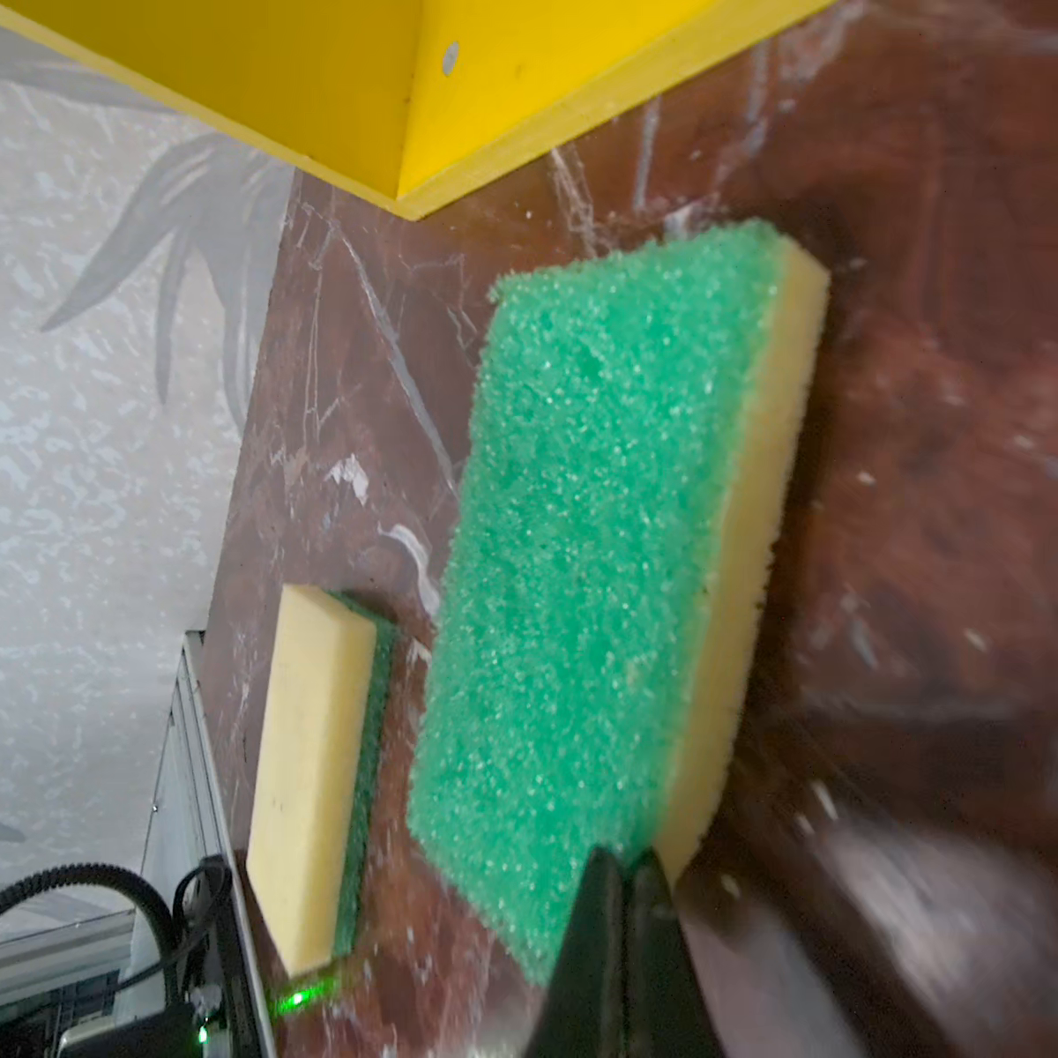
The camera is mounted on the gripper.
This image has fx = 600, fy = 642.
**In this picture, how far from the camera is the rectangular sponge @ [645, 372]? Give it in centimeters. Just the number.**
9.8

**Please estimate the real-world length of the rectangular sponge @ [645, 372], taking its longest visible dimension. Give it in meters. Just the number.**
0.118

